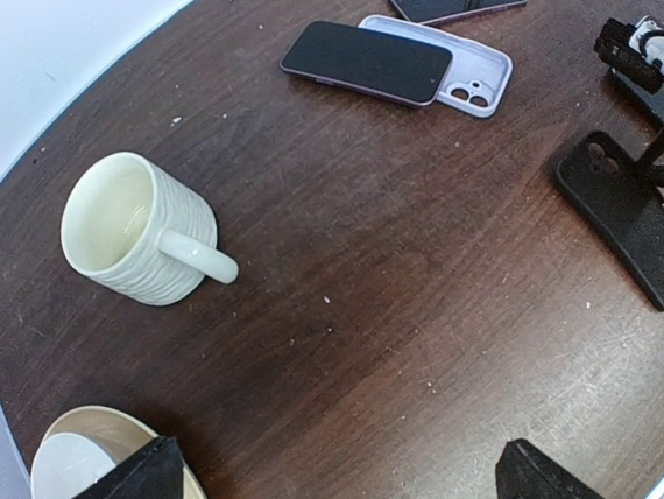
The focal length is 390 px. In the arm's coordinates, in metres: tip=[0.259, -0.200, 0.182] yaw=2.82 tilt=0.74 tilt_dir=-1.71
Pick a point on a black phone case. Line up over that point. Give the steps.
Black phone case: at (627, 210)
Where the gripper would land: (379, 413)
Gap right in the image ~ 0.211 m
Gap up in the image ~ 0.141 m
Image right, in the arm's axes = (cos(yaw), sin(yaw)) = (cos(2.82), sin(2.82)) = (-0.949, 0.316)
Image up, in the arm's axes = (-sin(yaw), cos(yaw)) = (-0.316, -0.949)
Move = gap right * image right + gap up * image up = 0.211 * (-0.949, 0.316) + 0.141 * (-0.316, -0.949) = (-0.245, -0.067) m
Goal = tip + move = (0.259, -0.200) + (-0.245, -0.067) = (0.014, -0.267) m
Distance to move = sqrt((-0.245)**2 + (-0.067)**2) = 0.254 m
Lined up before the move (within 0.02 m)? 0.254 >= 0.02, so no
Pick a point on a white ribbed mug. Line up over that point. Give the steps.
White ribbed mug: at (143, 252)
Where the gripper would land: (379, 413)
Gap right in the image ~ -0.139 m
Gap up in the image ~ 0.096 m
Image right, in the arm's axes = (cos(yaw), sin(yaw)) = (cos(2.82), sin(2.82)) = (-0.949, 0.316)
Image up, in the arm's axes = (-sin(yaw), cos(yaw)) = (-0.316, -0.949)
Move = gap right * image right + gap up * image up = -0.139 * (-0.949, 0.316) + 0.096 * (-0.316, -0.949) = (0.102, -0.135) m
Goal = tip + move = (0.259, -0.200) + (0.102, -0.135) = (0.361, -0.335) m
Distance to move = sqrt(0.102**2 + (-0.135)**2) = 0.169 m
Lined up before the move (within 0.02 m)? 0.169 >= 0.02, so no
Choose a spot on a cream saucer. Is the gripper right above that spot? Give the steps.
Cream saucer: at (110, 427)
Where the gripper would land: (379, 413)
Gap right in the image ~ -0.203 m
Gap up in the image ~ -0.026 m
Image right, in the arm's axes = (cos(yaw), sin(yaw)) = (cos(2.82), sin(2.82)) = (-0.949, 0.316)
Image up, in the arm's axes = (-sin(yaw), cos(yaw)) = (-0.316, -0.949)
Move = gap right * image right + gap up * image up = -0.203 * (-0.949, 0.316) + (-0.026) * (-0.316, -0.949) = (0.201, -0.039) m
Goal = tip + move = (0.259, -0.200) + (0.201, -0.039) = (0.460, -0.239) m
Distance to move = sqrt(0.201**2 + (-0.039)**2) = 0.205 m
Lined up (within 0.02 m)? 0.205 >= 0.02, so no
